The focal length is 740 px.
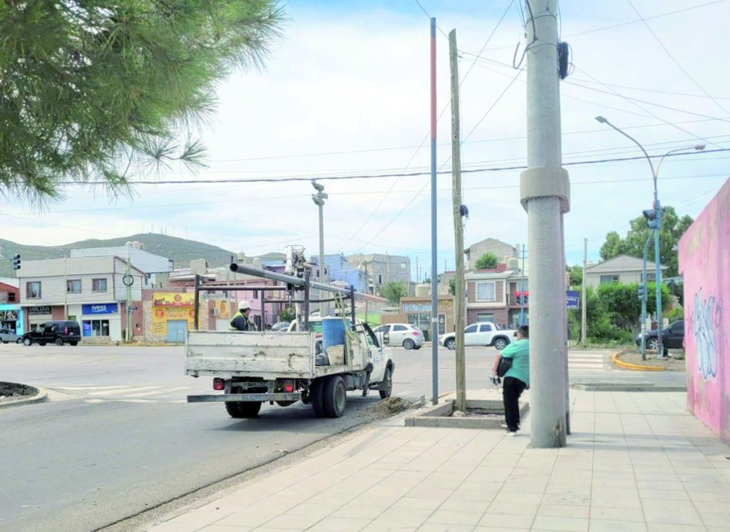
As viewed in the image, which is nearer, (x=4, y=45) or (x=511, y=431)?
(x=4, y=45)

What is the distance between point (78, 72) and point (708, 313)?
8.59 m

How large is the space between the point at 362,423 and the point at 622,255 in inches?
2661

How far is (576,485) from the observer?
21.9 ft

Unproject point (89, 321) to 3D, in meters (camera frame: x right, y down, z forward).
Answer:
(-25.94, 5.27, 69.50)

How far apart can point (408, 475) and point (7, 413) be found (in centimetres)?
1045

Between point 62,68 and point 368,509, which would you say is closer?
point 62,68

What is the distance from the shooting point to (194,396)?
12156 mm

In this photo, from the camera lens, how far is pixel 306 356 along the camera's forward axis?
39.2 ft

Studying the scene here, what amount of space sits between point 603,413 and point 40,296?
6851 centimetres

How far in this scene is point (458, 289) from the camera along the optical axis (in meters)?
12.6

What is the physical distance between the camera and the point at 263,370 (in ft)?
39.7

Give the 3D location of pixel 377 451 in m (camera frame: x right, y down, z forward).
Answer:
(0.15, 2.23, 8.87)

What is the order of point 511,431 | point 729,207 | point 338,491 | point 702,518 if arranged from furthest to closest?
point 511,431
point 729,207
point 338,491
point 702,518

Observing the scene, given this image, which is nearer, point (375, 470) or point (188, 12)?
point (188, 12)

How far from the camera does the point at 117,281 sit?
68688 mm

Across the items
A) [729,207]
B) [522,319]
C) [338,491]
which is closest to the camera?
[338,491]

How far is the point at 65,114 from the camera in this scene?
4945mm

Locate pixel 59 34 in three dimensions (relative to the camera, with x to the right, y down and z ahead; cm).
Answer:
(-184, -140, 446)

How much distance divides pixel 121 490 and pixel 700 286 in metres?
8.38

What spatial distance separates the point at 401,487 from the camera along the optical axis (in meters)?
6.86

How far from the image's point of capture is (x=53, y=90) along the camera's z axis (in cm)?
481

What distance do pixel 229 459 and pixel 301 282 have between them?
388cm
